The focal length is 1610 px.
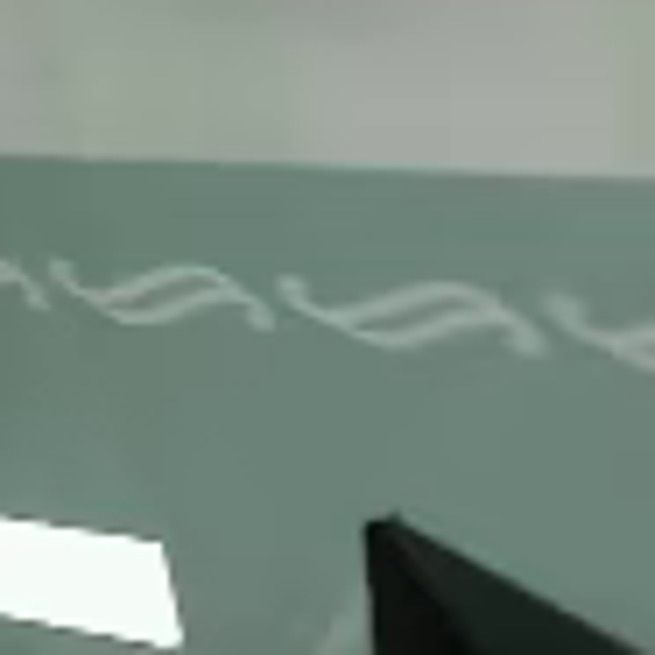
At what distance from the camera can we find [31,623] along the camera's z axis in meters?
0.264

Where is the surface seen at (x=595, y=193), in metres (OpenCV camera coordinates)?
(0.032, -0.016, 0.202)

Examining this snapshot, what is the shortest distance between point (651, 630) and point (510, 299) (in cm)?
4.7

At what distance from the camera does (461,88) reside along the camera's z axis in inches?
7.97

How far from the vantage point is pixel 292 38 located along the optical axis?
0.679 ft

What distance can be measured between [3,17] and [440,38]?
61 millimetres

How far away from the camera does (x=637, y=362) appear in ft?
0.682

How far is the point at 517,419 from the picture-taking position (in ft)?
0.710

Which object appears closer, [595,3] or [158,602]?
[595,3]

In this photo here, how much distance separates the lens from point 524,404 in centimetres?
21.5

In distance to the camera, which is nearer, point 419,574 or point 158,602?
point 419,574

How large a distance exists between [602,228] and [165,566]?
8.7 centimetres

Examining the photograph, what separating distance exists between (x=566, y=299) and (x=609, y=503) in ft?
0.091

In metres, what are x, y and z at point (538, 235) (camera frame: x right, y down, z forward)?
(0.026, -0.011, 0.206)

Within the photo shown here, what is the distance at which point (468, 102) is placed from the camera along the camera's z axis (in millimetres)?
203

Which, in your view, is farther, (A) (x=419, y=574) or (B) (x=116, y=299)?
(B) (x=116, y=299)

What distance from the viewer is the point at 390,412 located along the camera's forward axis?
223mm

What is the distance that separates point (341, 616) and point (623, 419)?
0.053 meters

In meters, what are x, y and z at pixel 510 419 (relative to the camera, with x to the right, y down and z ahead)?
(0.023, 0.012, 0.217)

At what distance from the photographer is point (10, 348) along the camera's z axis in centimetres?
24.2

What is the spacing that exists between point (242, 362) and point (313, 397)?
11 millimetres
